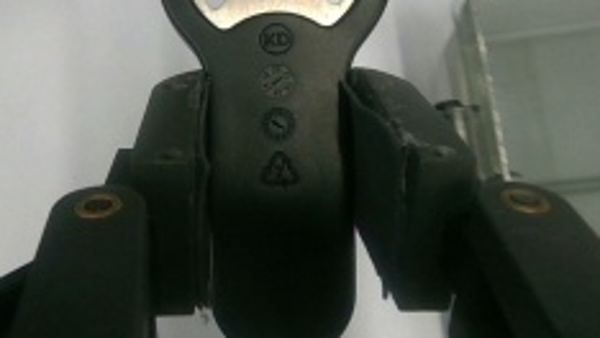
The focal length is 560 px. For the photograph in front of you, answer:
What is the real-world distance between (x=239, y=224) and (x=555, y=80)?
127 millimetres

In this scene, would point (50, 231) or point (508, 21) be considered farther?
point (508, 21)

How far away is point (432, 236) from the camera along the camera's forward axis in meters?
0.079

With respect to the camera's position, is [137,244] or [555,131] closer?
[137,244]

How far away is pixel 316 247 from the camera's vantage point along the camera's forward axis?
8.8 centimetres

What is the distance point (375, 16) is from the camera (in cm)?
9.3

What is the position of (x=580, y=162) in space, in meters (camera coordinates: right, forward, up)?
(0.081, 0.172, 0.002)

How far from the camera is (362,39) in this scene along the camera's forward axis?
0.092 m

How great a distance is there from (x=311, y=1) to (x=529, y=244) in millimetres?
50

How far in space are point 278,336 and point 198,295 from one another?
15mm

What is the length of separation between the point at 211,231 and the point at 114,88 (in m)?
0.114

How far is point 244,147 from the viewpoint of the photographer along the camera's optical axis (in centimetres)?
8.8

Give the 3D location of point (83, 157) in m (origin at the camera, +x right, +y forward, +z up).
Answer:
(-0.073, 0.181, 0.004)

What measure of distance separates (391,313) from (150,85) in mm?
104

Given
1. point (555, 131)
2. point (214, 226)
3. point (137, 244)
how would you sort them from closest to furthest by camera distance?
point (137, 244), point (214, 226), point (555, 131)

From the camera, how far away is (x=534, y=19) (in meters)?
0.177

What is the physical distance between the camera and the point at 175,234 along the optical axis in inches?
3.02

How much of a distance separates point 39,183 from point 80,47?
4.9 centimetres

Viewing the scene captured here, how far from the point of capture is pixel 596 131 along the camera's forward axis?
17.3 centimetres

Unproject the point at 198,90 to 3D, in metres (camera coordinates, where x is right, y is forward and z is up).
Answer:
(-0.017, 0.090, 0.013)

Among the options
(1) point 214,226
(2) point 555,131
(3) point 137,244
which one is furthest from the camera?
(2) point 555,131

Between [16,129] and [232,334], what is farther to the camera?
[16,129]

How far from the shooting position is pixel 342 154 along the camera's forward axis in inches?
3.52
